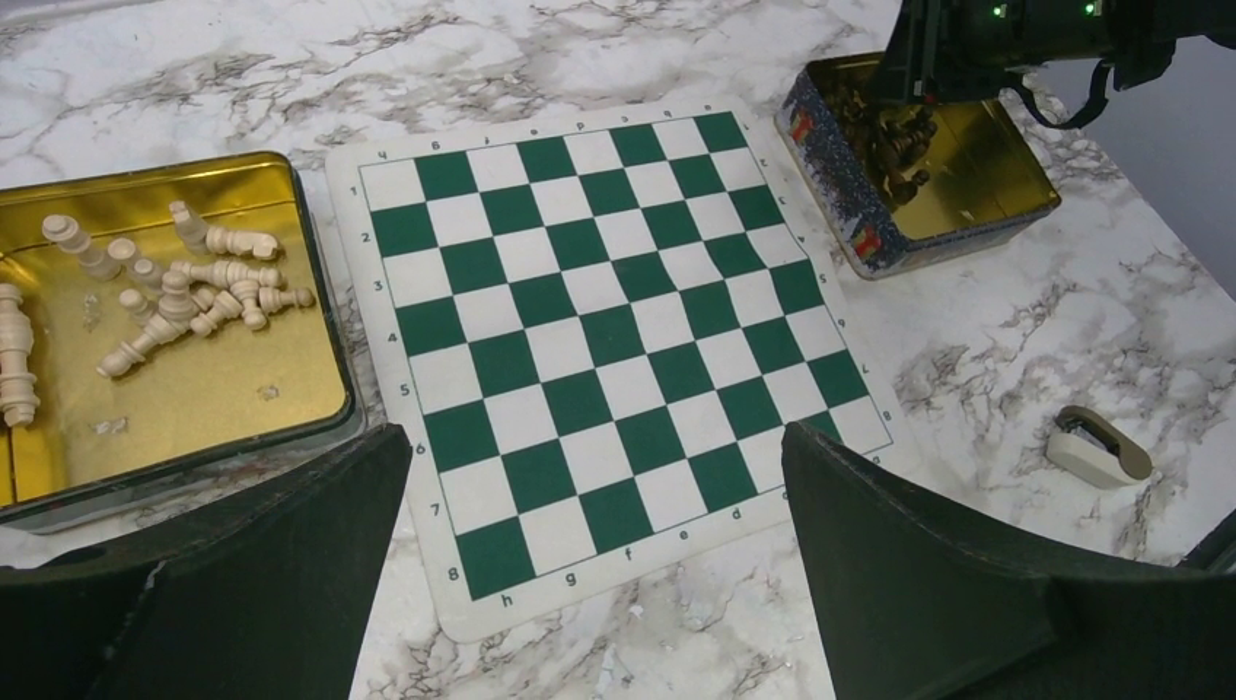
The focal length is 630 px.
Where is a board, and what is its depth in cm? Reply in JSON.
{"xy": [602, 305], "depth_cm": 43.2}
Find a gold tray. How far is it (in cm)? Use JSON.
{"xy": [229, 393], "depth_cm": 35.9}
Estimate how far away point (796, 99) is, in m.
0.50
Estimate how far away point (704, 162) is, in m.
0.50
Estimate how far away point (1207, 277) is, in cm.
57.9
